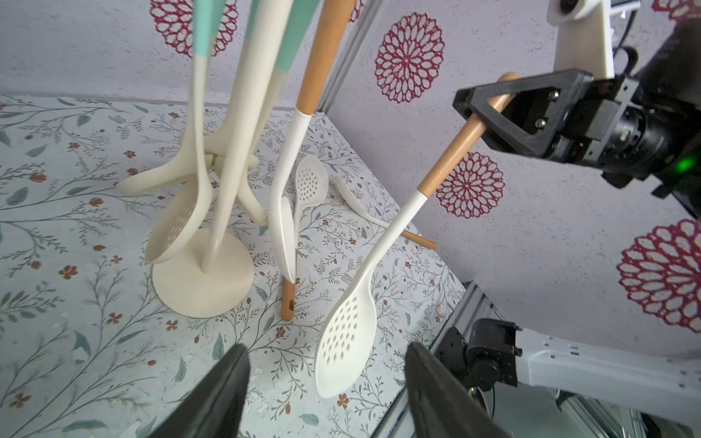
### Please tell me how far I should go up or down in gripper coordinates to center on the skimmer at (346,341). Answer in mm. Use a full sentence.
In the tool frame, the vertical correction needed to align with the skimmer at (346,341) is 163mm down.

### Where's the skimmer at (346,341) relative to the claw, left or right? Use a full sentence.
To reach the skimmer at (346,341), the hand has to go right.

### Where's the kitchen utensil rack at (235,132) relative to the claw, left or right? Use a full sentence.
To reach the kitchen utensil rack at (235,132), the hand has to go left.

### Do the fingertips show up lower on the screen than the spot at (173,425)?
No.

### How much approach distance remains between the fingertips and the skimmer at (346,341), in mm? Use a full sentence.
Ignoring sideways offset, the skimmer at (346,341) is ahead of the fingertips along the tool axis by 133mm.

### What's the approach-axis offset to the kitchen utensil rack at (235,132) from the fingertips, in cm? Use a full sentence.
The remaining forward travel before the fingers are even with the kitchen utensil rack at (235,132) is 15.2cm.

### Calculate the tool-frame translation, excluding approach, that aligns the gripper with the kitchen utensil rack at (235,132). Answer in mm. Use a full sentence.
The in-plane displacement from the gripper axis to the kitchen utensil rack at (235,132) amounts to 82mm left and 54mm up.

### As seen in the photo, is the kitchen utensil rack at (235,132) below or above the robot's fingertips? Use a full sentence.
The kitchen utensil rack at (235,132) appears above the robot's fingertips in the photo.

